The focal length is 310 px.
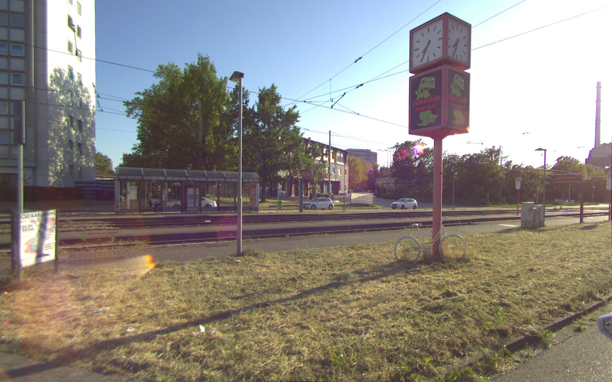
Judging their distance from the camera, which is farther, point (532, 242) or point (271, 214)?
point (271, 214)

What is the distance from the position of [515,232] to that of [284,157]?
97.1 ft

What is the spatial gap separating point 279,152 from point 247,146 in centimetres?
576

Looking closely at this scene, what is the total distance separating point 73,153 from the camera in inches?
1568

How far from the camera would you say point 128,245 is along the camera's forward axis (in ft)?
27.6

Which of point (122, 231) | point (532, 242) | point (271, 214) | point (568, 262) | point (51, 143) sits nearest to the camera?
point (568, 262)

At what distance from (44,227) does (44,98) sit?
38061 millimetres

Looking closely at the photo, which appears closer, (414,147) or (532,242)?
(532,242)

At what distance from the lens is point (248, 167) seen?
36.8 meters

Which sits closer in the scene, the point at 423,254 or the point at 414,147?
the point at 423,254

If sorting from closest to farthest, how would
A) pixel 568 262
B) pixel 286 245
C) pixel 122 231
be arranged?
pixel 568 262
pixel 286 245
pixel 122 231

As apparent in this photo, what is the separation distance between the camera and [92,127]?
45778 mm

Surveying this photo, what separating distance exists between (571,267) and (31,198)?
3714 centimetres

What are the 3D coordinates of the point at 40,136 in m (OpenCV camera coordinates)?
(-28.61, -5.88, 33.56)

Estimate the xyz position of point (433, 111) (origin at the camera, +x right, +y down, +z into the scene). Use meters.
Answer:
(2.78, -1.74, 6.95)

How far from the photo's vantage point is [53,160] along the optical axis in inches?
1384

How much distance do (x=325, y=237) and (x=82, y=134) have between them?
45.4 metres

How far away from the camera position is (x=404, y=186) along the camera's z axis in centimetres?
7259

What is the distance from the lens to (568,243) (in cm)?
1015

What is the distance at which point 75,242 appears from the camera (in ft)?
31.8

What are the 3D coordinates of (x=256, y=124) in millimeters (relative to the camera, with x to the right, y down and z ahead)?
(-6812, -8660, 40841)

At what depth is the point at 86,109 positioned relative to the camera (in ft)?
144

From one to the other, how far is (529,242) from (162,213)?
18.1 meters
